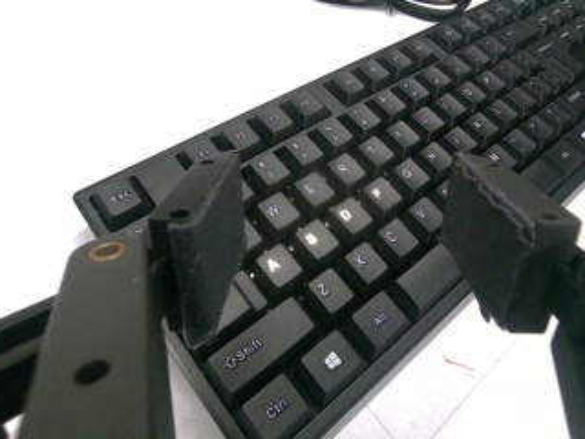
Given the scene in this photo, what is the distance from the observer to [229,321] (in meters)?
0.14

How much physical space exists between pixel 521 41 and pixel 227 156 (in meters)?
0.23

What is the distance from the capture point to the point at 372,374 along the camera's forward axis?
0.450 feet

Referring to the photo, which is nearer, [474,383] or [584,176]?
[474,383]

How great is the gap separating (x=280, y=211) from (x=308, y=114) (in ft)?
0.18

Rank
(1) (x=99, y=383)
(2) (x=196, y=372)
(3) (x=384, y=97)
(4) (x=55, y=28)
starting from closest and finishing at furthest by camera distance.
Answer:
(1) (x=99, y=383) → (2) (x=196, y=372) → (3) (x=384, y=97) → (4) (x=55, y=28)

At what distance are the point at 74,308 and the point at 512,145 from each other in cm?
20.1

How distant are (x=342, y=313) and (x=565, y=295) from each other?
0.276ft

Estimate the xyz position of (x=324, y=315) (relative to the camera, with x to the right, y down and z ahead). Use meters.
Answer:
(0.012, 0.035, 0.144)

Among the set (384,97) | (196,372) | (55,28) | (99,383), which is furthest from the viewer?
(55,28)

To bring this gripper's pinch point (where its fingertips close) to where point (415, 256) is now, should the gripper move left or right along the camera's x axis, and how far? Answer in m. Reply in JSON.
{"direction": "right", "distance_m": 0.040}

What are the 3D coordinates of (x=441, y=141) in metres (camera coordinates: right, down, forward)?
(0.074, -0.038, 0.192)

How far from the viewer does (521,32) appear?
0.24 metres

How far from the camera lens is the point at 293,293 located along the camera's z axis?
15.0cm

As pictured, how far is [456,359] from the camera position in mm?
156

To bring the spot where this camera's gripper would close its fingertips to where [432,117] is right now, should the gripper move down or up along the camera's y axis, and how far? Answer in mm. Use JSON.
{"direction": "up", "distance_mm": 47}

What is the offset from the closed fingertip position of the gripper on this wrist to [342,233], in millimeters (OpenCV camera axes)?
(9, 10, 54)

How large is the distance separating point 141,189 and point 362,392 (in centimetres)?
11.6

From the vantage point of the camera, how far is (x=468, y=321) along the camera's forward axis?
16.5 cm

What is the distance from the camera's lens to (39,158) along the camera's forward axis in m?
0.19

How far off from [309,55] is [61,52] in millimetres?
138

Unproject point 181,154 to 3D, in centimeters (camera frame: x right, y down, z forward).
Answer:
(-4.6, -2.8, 17.2)

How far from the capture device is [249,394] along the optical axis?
5.18 inches

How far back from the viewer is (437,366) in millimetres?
154

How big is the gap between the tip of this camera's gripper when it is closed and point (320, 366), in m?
0.06

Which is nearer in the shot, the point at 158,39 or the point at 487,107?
the point at 487,107

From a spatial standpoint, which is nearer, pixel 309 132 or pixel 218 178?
pixel 218 178
